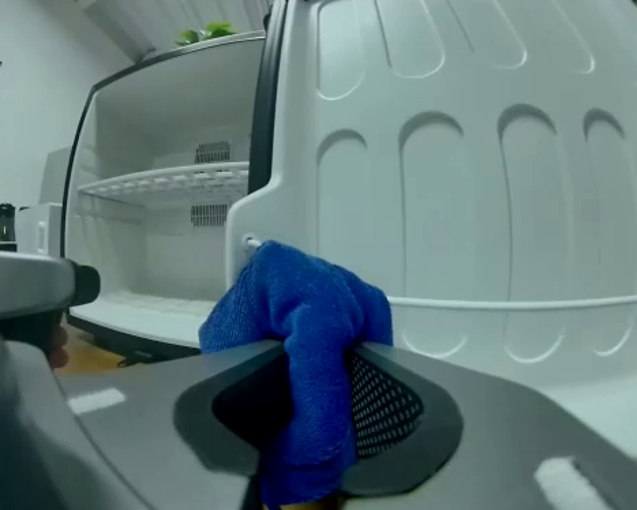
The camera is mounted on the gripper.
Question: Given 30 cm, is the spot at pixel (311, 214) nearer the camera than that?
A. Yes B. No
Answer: A.

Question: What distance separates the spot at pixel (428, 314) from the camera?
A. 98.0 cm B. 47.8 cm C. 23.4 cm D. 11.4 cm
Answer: D.

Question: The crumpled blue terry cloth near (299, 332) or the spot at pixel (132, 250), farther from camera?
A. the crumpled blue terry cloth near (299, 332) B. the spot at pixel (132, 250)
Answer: B.

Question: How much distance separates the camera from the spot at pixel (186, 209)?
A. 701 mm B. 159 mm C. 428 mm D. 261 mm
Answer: C.

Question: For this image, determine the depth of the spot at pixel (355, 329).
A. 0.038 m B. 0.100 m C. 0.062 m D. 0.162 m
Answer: B.

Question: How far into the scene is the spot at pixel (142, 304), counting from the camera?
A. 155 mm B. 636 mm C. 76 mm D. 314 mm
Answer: D.

